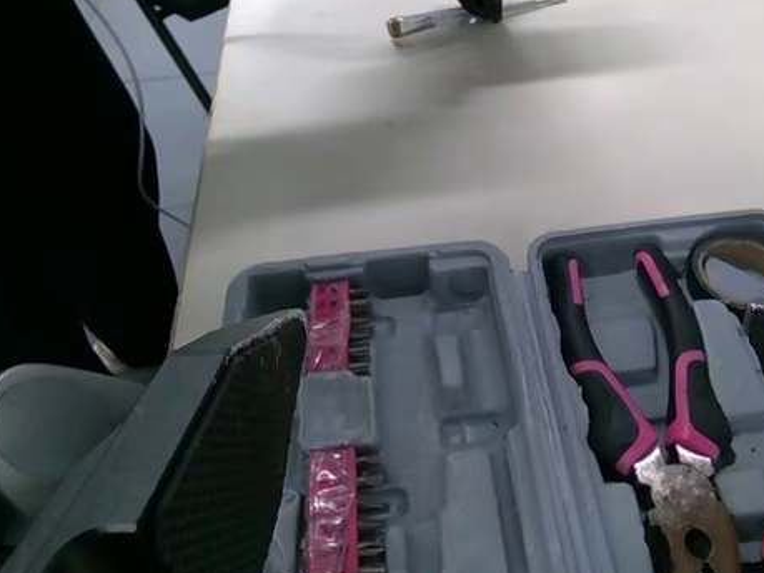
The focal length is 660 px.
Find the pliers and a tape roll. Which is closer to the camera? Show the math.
Pliers: at (693, 538), depth ≈ 20.9 cm
Tape roll: at (756, 272), depth ≈ 28.5 cm
Depths: 20.9 < 28.5
Closer: pliers
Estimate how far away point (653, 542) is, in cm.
20.5
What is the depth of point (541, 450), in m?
0.230
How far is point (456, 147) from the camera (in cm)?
35.7
